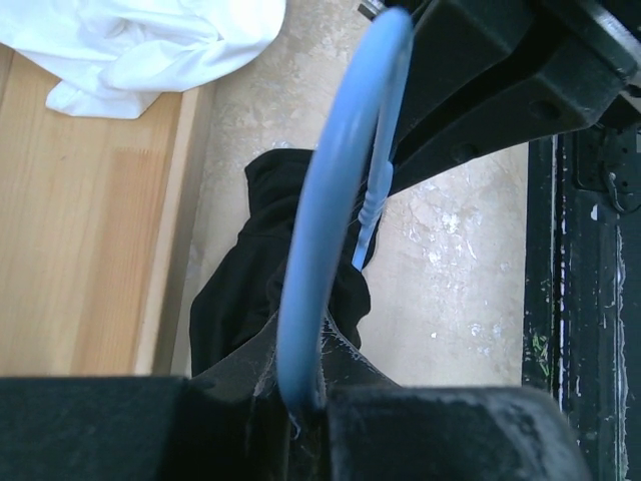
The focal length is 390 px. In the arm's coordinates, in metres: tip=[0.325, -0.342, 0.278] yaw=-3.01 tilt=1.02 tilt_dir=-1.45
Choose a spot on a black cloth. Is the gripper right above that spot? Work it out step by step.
Black cloth: pixel (232, 308)
Spot straight below the gripper: (309, 316)
Error right in the picture: about -0.066 m
Error up in the picture: about 0.006 m
Picture right, in the arm's axes = (cos(yaw), sin(yaw)) = (cos(-3.01), sin(-3.01)) = (-0.991, -0.131)
Picture up, in the arm's axes = (-sin(yaw), cos(yaw)) = (0.131, -0.991)
Move = error right * picture right + error up * picture up = -0.066 * (-0.991, -0.131) + 0.006 * (0.131, -0.991) = (0.066, 0.003) m
Goal = tip + move = (0.325, -0.342) + (0.066, 0.003) = (0.391, -0.339) m
Distance to move = sqrt(0.066^2 + 0.003^2) = 0.066 m
Lined up (within 0.02 m)? 0.066 >= 0.02, so no
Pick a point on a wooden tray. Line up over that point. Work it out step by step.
Wooden tray: pixel (98, 192)
Spot straight below the gripper: (309, 316)
Error right in the picture: about -0.221 m
Error up in the picture: about 0.125 m
Picture right, in the arm's axes = (cos(yaw), sin(yaw)) = (cos(-3.01), sin(-3.01)) = (-0.991, -0.131)
Picture up, in the arm's axes = (-sin(yaw), cos(yaw)) = (0.131, -0.991)
Move = error right * picture right + error up * picture up = -0.221 * (-0.991, -0.131) + 0.125 * (0.131, -0.991) = (0.235, -0.095) m
Goal = tip + move = (0.325, -0.342) + (0.235, -0.095) = (0.560, -0.437) m
Distance to move = sqrt(0.235^2 + (-0.095)^2) = 0.253 m
Lined up to begin with (within 0.02 m)? 0.253 >= 0.02, so no
